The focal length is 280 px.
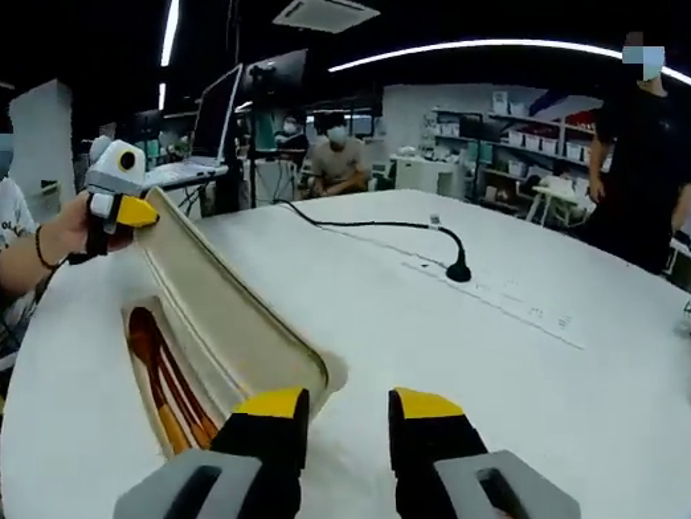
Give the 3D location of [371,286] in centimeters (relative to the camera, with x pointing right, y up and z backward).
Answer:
(3.3, -3.4, -35.3)

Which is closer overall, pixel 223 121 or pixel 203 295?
pixel 203 295

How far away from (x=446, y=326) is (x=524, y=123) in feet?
15.715

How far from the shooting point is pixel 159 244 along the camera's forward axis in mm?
195

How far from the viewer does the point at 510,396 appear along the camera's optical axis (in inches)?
7.29

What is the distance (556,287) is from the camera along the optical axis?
35.7cm

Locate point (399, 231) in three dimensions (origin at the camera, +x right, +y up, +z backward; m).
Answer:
(0.109, 0.058, -0.563)

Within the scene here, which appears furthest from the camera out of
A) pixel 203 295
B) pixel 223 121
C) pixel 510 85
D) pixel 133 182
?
pixel 510 85

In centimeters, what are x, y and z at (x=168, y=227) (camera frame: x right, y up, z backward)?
(-14.6, 2.7, -19.8)

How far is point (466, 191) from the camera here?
3665 millimetres

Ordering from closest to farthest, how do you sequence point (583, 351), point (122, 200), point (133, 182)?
1. point (122, 200)
2. point (583, 351)
3. point (133, 182)

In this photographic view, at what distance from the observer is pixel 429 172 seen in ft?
10.443

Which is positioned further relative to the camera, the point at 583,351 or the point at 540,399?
the point at 583,351

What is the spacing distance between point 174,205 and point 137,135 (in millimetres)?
4334

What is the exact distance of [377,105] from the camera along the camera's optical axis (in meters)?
5.231

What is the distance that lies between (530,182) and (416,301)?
14.164 feet

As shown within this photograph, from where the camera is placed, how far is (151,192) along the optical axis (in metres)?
0.216

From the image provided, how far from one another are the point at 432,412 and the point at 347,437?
10.7 centimetres

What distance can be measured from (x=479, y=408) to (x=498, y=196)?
4.587 m

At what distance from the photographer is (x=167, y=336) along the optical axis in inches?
8.89

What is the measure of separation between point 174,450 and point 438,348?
0.781 ft

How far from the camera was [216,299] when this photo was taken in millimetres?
156

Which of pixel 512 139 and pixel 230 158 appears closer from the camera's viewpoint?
pixel 230 158
